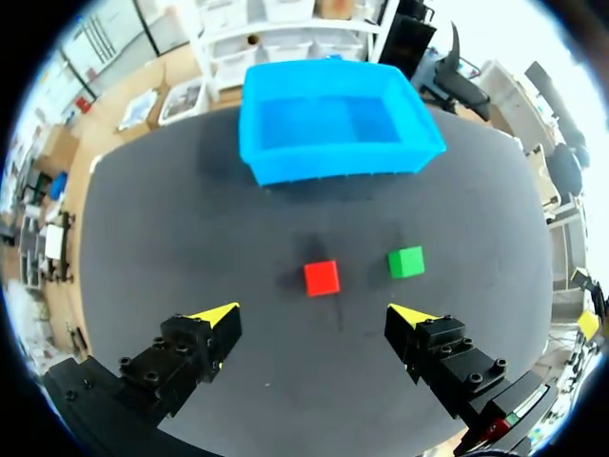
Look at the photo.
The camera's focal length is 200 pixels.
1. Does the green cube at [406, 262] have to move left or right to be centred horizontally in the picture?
Left.
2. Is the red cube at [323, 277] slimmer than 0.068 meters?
Yes.
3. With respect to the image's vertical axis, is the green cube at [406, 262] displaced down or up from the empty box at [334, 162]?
Down.
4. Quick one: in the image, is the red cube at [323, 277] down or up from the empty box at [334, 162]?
Down.
